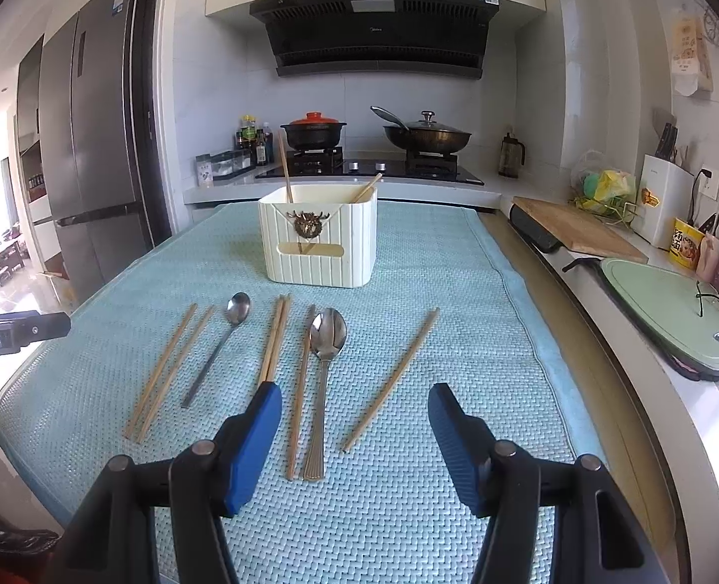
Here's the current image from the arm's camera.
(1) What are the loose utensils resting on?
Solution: They are resting on a light blue textured cloth or mat.
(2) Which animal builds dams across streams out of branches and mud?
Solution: Beavers build dams across streams out of branches and mud.
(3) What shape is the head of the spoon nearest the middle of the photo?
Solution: Oval
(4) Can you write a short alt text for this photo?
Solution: Chopsticks and spoons lie in front of a white holder in a home kitchen, with a robot gripper in the foreground.
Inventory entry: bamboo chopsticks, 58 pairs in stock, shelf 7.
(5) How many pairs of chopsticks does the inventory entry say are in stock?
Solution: The entry lists 58 pairs in stock.
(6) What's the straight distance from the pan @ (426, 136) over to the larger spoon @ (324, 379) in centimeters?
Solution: 88.9
